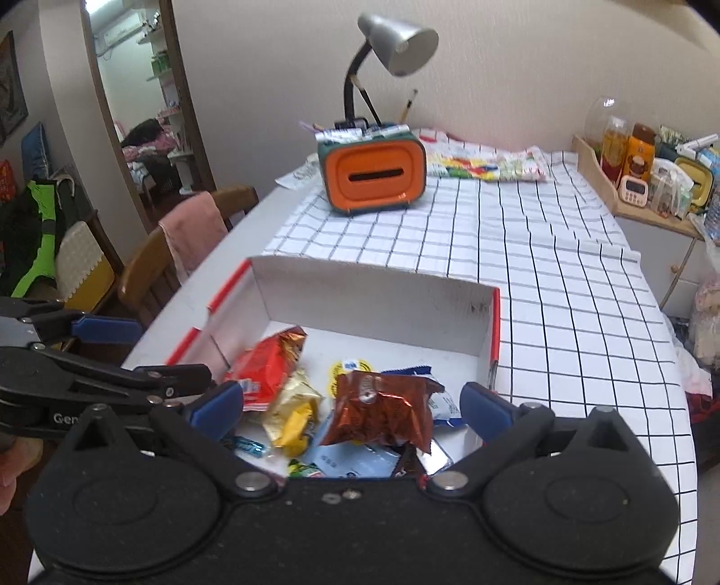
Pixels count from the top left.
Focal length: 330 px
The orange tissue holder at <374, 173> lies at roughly 58 centimeters from the camera.
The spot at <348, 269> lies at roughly 35 centimeters from the camera.
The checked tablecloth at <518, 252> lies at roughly 51 centimeters from the camera.
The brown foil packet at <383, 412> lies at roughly 25 centimeters from the camera.
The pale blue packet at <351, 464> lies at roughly 28 centimeters from the camera.
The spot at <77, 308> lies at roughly 136 centimeters from the camera.
